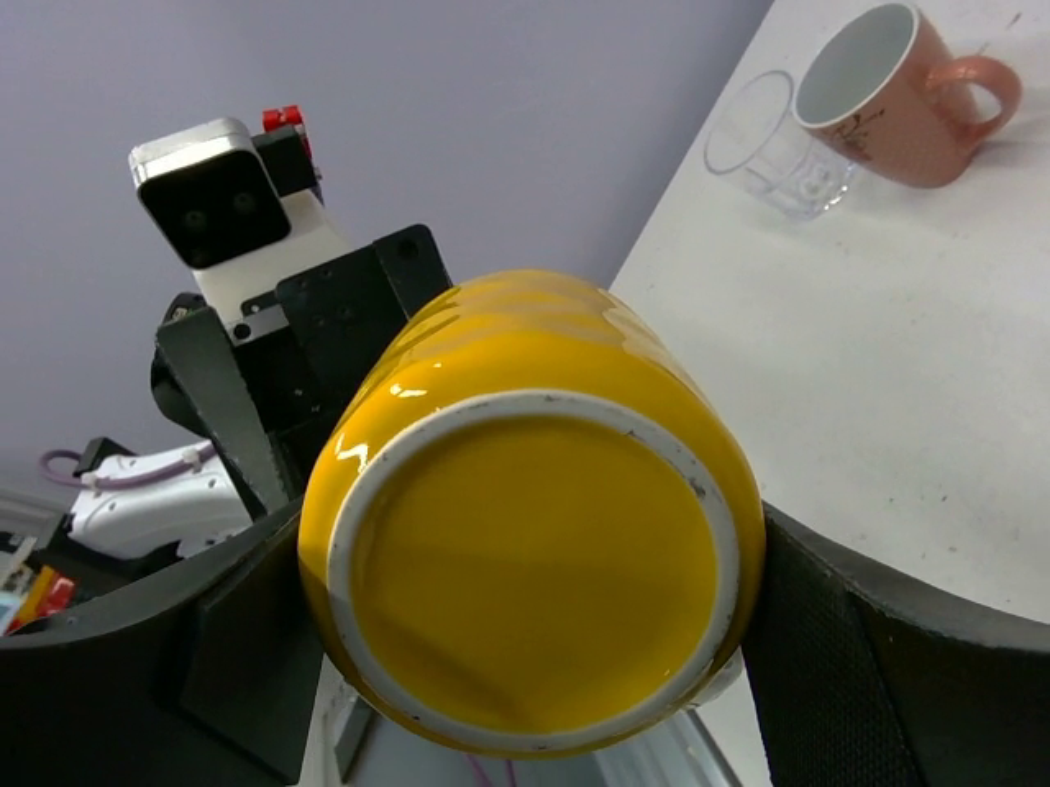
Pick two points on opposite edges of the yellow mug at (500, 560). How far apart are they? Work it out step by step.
Actual size ≈ 7.8 cm
Endpoints: (364, 697), (685, 376)
Size in pixels = √((685 − 364)² + (697 − 376)²) = 454 px
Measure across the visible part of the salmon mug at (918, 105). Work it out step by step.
Actual size ≈ 11.3 cm
Endpoints: (825, 46), (978, 144)
Size in pixels = √((978 − 825)² + (144 − 46)²) = 182 px
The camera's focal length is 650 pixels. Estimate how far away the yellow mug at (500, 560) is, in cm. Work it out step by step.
Distance from the camera = focal length × actual size ÷ size in pixels = 650 × 7.8 ÷ 454 = 11.2 cm
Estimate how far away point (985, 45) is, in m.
0.431
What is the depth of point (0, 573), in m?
2.076
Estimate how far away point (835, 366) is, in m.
0.441
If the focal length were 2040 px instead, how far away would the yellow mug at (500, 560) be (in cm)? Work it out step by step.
Distance from the camera = focal length × actual size ÷ size in pixels = 2040 × 7.8 ÷ 454 = 35.0 cm
